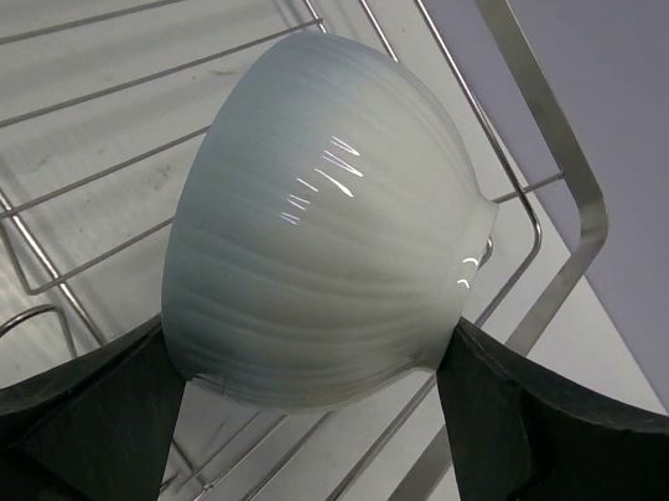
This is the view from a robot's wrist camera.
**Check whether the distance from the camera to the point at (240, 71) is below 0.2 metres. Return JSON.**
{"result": false}

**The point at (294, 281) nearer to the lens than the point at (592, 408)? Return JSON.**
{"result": false}

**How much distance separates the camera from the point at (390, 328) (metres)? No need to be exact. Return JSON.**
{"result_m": 0.11}

